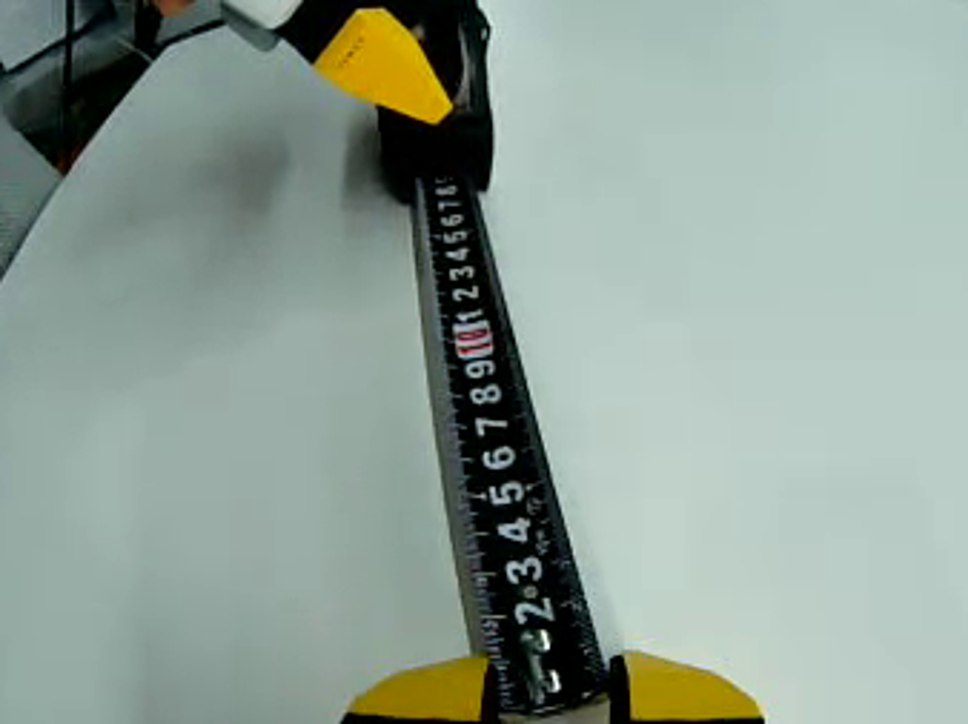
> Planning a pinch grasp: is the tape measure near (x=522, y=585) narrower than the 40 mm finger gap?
yes
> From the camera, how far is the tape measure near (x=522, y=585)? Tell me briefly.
Roughly 120 mm.
